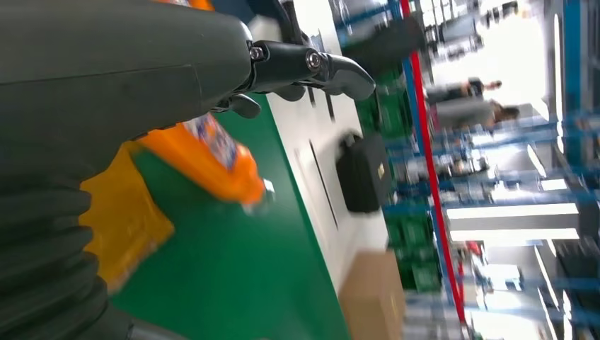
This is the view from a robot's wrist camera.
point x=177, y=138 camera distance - 13 in.
